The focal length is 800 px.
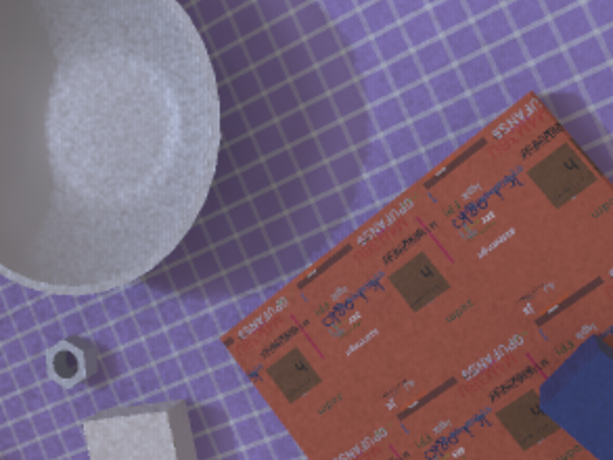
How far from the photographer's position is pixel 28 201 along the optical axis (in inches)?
11.00

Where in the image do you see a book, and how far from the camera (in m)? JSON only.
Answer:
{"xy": [463, 369], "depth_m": 0.244}

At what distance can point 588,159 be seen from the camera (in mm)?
231

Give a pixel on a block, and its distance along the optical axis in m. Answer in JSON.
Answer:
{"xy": [601, 400], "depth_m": 0.213}

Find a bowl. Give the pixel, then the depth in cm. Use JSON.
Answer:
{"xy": [72, 122], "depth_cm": 27.9}

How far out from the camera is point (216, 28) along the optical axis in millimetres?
266

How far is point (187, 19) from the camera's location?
0.235 meters

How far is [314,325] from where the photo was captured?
0.838 ft

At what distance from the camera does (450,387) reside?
0.246m
